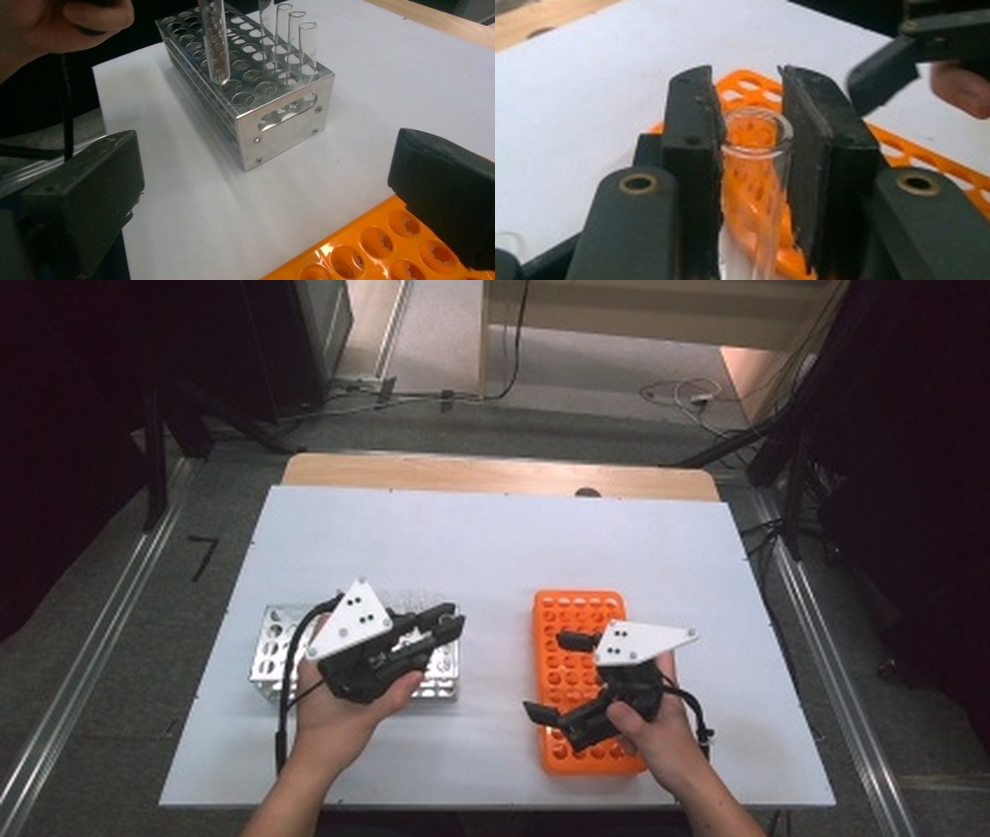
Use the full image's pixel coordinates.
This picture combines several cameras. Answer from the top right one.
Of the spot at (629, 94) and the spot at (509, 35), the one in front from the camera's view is the spot at (629, 94).
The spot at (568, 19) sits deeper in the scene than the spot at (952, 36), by 33.8 centimetres.
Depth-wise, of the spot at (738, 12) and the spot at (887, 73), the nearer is the spot at (887, 73).
